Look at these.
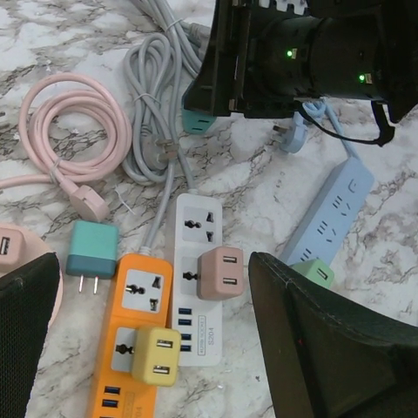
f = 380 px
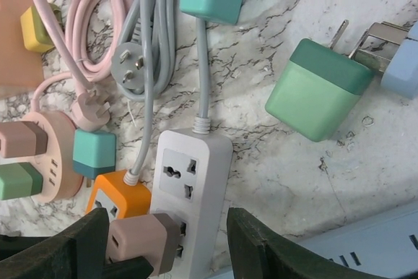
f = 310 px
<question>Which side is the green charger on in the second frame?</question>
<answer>Right</answer>
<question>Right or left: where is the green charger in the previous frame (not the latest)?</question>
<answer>Left</answer>
